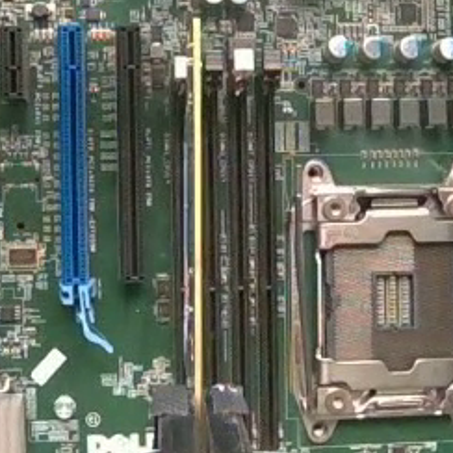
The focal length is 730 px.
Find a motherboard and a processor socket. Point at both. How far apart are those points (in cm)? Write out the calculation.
Motherboard: at (106, 110), depth ≈ 26.7 cm
Processor socket: at (396, 346), depth ≈ 26.8 cm
Difference across the image ≈ 13.7 cm
Depth difference = 26.8 - 26.7 = 0.1 cm
Distance = √(difference across the image² + depth difference²) = √(13.7² + 0.1²) = 13.7 cm
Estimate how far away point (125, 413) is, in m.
0.266
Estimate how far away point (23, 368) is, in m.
0.265
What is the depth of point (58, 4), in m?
0.266
